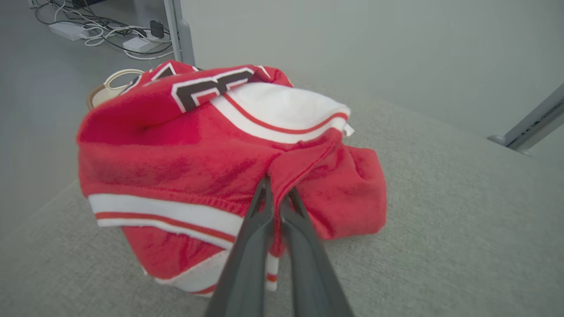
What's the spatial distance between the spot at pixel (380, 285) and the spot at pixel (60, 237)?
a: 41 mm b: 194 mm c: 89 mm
b: 194 mm
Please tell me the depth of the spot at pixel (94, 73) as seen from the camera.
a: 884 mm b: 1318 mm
a: 884 mm
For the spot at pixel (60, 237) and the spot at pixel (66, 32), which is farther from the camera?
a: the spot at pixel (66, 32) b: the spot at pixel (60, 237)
a: the spot at pixel (66, 32)
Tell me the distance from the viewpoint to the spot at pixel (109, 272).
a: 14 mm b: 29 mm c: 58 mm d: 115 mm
d: 115 mm
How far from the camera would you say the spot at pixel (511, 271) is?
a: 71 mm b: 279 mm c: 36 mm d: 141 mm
d: 141 mm
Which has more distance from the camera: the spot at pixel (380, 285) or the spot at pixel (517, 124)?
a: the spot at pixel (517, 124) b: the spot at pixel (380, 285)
a: the spot at pixel (517, 124)
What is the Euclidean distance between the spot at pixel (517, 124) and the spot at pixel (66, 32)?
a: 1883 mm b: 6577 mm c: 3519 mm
a: 1883 mm
